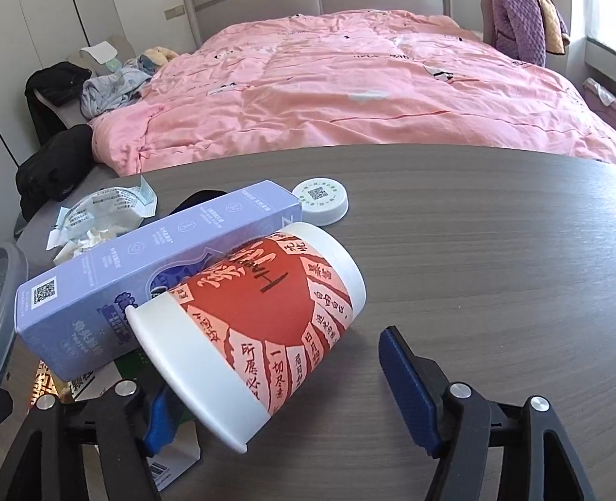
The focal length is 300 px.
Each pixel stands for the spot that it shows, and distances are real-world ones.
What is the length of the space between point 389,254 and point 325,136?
0.317 m

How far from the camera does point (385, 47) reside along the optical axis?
2.912 feet

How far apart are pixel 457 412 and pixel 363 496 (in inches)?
2.62

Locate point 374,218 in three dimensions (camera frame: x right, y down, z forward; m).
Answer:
(0.044, -0.021, 0.194)

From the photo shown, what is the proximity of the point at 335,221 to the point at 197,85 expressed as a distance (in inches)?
36.71

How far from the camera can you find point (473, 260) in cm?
16.3

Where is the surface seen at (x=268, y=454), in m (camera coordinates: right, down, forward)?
(-0.017, 0.091, 0.109)

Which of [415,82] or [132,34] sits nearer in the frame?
[415,82]

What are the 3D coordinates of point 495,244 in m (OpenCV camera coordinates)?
(0.124, -0.004, 0.168)

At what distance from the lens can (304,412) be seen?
0.122 metres

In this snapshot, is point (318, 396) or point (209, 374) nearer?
point (209, 374)

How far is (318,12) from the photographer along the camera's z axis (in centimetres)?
153.7

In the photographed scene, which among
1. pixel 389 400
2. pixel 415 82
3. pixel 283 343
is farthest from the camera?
pixel 415 82

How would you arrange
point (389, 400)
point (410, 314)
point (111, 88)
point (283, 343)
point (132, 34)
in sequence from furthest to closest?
point (132, 34) → point (111, 88) → point (410, 314) → point (389, 400) → point (283, 343)

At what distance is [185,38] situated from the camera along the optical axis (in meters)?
1.749

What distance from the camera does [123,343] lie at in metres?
0.114

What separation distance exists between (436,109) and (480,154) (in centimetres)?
26.5

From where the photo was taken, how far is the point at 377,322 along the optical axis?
147 mm

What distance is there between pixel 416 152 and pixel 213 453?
10.30 inches

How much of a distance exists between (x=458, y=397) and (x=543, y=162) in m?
0.278

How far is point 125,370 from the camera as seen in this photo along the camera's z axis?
0.113 metres

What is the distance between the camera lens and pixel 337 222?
197 mm

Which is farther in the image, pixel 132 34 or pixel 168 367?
pixel 132 34
